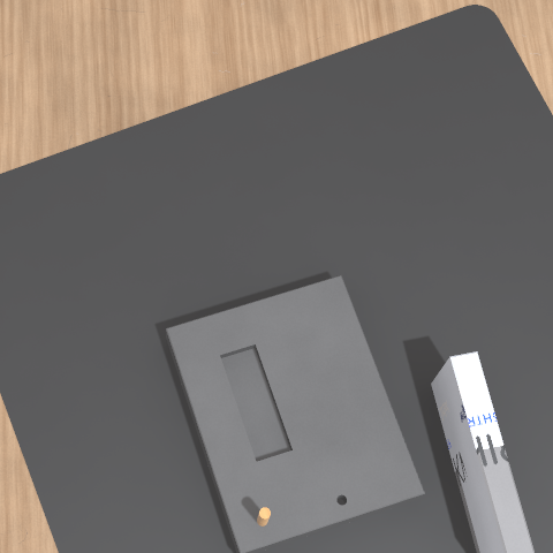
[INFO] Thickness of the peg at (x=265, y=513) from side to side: 0.005m
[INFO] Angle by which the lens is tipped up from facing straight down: 20°
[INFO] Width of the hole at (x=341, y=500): 0.004m
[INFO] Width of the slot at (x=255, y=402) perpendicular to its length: 0.017m
